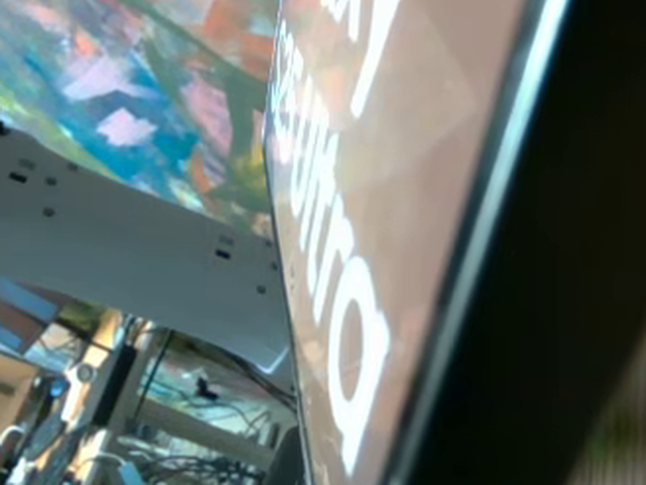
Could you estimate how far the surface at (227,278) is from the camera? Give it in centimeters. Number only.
33.8
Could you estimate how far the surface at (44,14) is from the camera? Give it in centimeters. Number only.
112.0
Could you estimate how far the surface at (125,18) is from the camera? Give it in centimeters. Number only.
107.2
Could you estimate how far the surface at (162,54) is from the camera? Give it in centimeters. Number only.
112.2
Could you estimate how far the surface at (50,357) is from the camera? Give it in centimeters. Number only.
275.2
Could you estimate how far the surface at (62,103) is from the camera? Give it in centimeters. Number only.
132.4
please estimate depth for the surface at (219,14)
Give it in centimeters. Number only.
99.6
